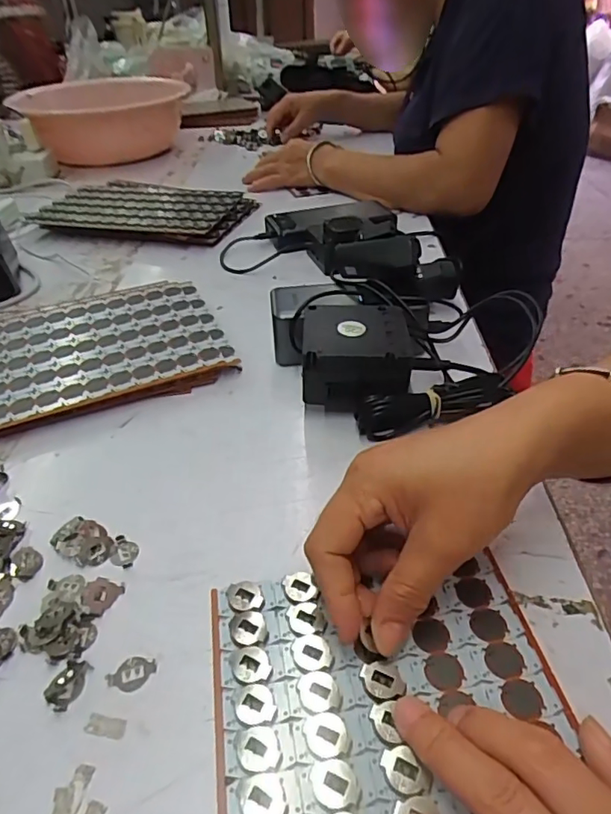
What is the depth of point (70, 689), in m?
0.253
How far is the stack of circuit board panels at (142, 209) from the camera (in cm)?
74.8
